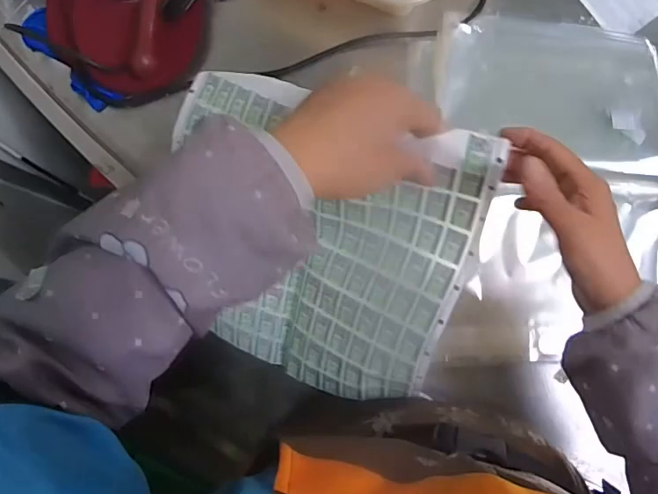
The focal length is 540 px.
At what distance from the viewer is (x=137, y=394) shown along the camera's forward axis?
302 millimetres

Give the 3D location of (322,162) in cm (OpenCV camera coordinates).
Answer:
(-0.4, -4.9, 31.3)

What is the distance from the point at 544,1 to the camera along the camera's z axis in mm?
541

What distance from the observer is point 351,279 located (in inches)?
17.26

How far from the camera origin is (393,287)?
1.370ft

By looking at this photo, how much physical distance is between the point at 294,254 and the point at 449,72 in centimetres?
33.6

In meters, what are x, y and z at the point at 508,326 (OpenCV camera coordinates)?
(0.170, 0.082, 0.503)

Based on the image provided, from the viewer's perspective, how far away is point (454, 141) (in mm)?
335

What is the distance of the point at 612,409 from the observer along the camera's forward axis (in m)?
0.304

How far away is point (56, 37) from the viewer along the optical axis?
55.4cm

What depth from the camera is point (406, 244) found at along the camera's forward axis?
410 mm

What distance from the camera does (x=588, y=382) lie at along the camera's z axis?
1.041ft

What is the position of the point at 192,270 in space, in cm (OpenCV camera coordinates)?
(-6.7, 1.3, 25.9)

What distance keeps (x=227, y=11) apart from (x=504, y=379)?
20.12 inches
